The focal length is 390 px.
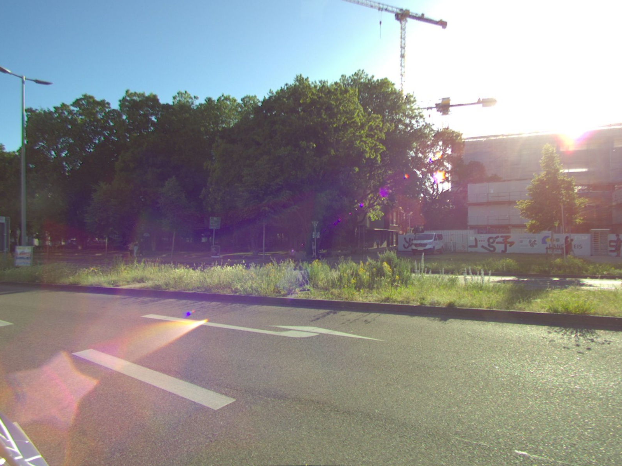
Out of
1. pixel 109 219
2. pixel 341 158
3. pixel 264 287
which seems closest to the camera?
pixel 264 287

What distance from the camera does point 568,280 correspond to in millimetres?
15046

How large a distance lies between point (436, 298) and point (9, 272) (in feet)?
56.9

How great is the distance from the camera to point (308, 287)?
9.73 m

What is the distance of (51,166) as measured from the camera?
4418 centimetres

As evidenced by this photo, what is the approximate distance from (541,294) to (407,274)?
3.09 m

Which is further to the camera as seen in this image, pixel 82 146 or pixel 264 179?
pixel 82 146

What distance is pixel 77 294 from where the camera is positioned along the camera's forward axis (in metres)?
11.0

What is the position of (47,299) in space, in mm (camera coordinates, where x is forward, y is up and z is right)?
(10183, -1710, -6938)

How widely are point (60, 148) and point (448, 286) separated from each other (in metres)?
51.8

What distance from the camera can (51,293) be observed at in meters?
11.4

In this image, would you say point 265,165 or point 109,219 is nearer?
point 265,165

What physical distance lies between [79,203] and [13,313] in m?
47.9

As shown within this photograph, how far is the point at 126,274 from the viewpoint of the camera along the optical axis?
46.2 feet

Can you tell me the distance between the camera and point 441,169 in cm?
5641

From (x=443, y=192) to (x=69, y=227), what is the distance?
4915 cm

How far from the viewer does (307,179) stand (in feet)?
102

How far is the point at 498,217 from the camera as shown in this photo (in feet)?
161

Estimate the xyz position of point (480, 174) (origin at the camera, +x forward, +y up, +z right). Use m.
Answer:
(60.19, 8.78, 26.30)

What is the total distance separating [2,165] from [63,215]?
548 inches

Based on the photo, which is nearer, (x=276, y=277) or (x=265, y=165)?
(x=276, y=277)

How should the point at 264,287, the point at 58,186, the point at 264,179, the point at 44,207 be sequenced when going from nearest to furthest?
the point at 264,287 → the point at 264,179 → the point at 44,207 → the point at 58,186

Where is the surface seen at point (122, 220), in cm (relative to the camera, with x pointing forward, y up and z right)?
(4198, 134, -2043)
